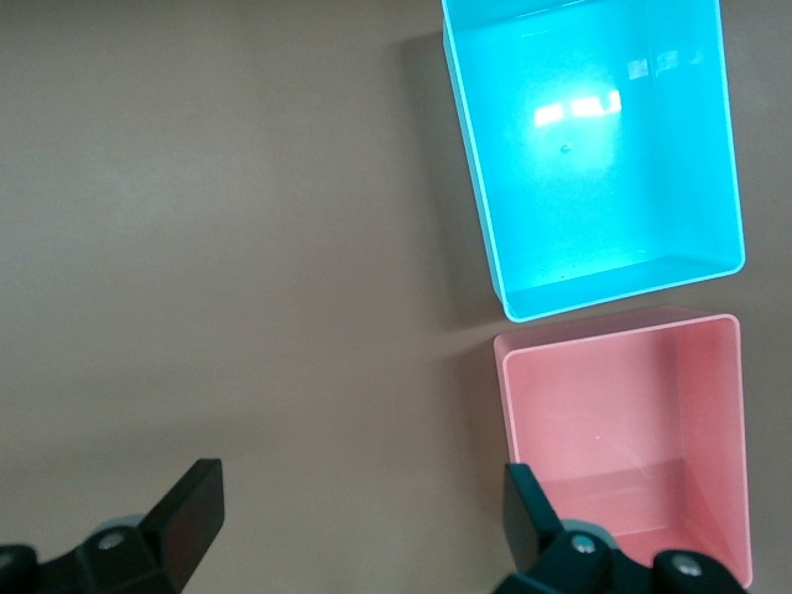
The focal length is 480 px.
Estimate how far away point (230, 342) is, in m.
0.579
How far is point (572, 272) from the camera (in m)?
0.567
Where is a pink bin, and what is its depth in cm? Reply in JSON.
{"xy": [623, 402], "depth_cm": 59.4}
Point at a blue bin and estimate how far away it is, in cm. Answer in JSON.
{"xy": [592, 102], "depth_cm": 53.4}
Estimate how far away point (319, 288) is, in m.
0.568
